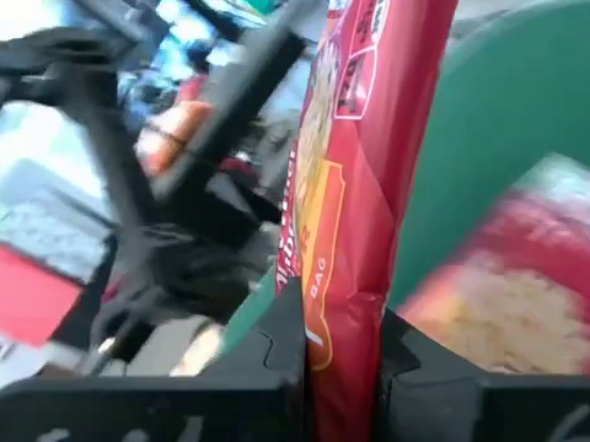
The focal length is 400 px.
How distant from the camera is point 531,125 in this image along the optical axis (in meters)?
0.227

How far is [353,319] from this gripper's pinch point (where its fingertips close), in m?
0.044

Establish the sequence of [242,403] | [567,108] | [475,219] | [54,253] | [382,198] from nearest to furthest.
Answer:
[242,403]
[382,198]
[567,108]
[475,219]
[54,253]

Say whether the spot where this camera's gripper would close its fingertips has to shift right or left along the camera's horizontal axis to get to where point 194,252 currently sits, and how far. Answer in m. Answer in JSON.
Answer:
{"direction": "left", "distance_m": 0.105}

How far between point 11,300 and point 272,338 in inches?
97.97

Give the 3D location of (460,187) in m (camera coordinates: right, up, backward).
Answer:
(0.100, 0.020, -0.243)

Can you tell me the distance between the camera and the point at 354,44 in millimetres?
73

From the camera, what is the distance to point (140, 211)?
1.262 feet

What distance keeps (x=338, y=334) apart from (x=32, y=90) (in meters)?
0.421

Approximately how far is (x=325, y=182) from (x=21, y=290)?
8.171 feet

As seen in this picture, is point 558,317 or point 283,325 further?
point 558,317

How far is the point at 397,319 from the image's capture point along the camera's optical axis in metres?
0.078

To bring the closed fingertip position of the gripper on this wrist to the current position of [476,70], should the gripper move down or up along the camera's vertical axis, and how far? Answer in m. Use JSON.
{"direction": "up", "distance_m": 0.101}

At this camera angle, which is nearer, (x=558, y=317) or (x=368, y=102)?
(x=368, y=102)

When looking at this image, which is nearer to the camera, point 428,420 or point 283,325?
point 428,420

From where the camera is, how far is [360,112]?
0.213 feet

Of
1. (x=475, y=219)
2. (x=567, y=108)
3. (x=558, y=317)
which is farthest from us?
(x=475, y=219)

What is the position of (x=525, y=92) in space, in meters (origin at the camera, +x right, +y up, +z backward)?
(0.125, 0.070, -0.218)

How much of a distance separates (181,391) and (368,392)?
0.155 ft

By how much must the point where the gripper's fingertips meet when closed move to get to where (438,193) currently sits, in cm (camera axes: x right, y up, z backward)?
(7.9, 3.6, -13.3)

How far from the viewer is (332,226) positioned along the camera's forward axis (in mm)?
69

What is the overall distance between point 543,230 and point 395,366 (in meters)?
0.128

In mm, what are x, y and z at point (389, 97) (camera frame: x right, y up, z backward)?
(14, 19, -61)

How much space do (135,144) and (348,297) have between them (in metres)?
0.403

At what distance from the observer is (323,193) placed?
2.88 inches

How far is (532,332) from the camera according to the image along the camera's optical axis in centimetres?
13.8

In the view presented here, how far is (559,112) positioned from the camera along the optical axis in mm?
217
